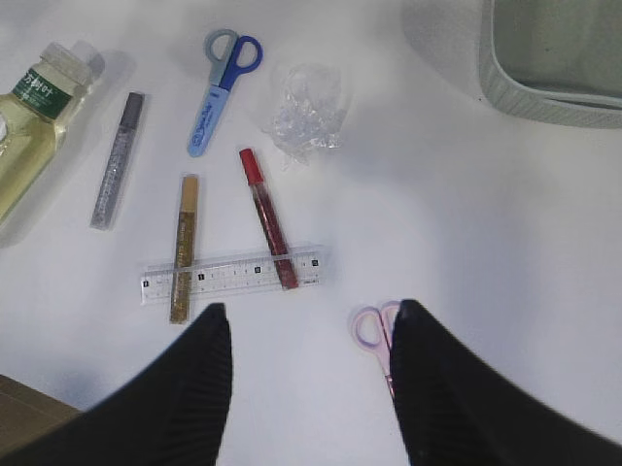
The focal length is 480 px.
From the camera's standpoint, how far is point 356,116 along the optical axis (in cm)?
42.5

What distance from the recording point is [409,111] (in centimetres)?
41.9

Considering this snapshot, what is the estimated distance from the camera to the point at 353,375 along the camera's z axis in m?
0.398

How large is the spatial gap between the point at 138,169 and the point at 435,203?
0.899ft

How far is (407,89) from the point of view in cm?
42.1

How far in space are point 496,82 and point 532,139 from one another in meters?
0.082

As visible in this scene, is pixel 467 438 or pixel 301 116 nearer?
pixel 467 438

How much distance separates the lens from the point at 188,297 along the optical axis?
421mm

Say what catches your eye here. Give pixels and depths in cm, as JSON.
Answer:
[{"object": "pink scissors", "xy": [374, 331], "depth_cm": 39.9}]

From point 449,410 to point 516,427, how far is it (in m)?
0.013

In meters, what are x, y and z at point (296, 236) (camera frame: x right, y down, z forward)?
(-0.014, 0.019, 0.420)

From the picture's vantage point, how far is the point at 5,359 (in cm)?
44.8

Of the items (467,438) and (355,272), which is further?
(355,272)

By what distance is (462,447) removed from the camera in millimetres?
72

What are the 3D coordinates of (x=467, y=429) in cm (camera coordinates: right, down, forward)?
(2.3, 3.1, 7.0)

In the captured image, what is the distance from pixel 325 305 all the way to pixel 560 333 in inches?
7.38

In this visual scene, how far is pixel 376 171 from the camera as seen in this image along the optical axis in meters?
0.416

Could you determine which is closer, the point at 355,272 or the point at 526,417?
the point at 526,417
